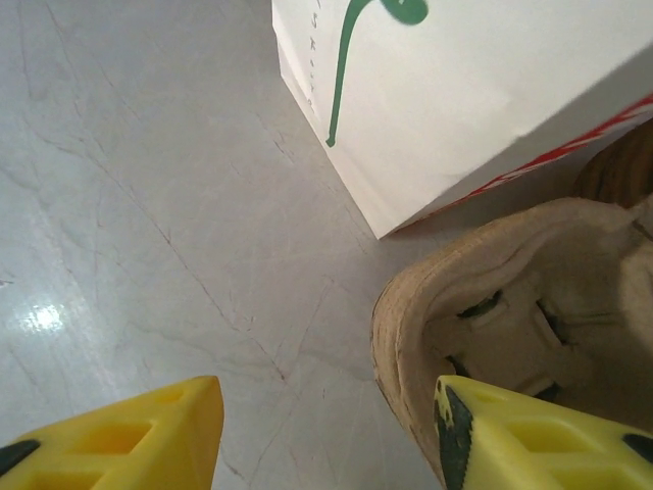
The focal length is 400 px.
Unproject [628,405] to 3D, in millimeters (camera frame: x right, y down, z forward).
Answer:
(117, 61, 151)

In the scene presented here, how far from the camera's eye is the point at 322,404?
0.213 metres

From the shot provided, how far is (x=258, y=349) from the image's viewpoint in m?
0.215

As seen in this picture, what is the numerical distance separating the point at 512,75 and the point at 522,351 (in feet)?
0.464

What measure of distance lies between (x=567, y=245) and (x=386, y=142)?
0.076m

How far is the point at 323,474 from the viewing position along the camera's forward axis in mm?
210

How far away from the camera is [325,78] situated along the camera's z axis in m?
0.138

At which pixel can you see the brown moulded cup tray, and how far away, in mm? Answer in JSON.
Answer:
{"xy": [408, 327], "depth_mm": 128}

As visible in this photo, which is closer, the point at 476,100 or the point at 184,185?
the point at 476,100

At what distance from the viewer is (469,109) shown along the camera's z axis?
7.6cm

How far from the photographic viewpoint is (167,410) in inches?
2.88

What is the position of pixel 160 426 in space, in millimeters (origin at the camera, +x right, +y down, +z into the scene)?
(-27, 31, 68)

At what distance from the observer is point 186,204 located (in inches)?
8.71

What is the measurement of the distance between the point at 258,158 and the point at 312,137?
0.033m

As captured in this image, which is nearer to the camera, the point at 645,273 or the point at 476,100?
the point at 476,100

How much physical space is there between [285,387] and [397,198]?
12.4 cm

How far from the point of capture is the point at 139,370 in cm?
21.2

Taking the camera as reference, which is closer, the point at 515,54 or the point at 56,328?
the point at 515,54
